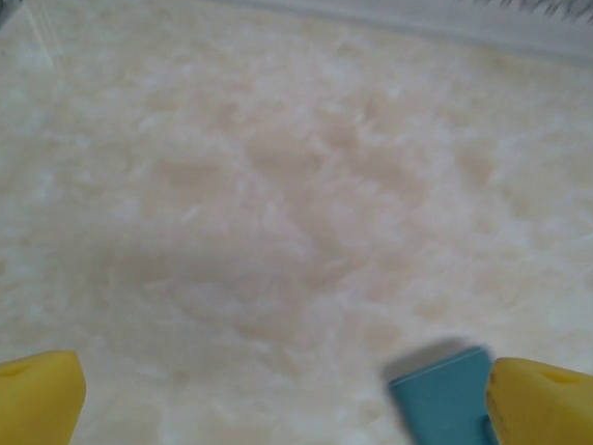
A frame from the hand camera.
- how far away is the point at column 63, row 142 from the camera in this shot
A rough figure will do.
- 13 inches.
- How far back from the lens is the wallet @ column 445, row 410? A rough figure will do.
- 10 inches.
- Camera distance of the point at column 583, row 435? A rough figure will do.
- 3 inches.
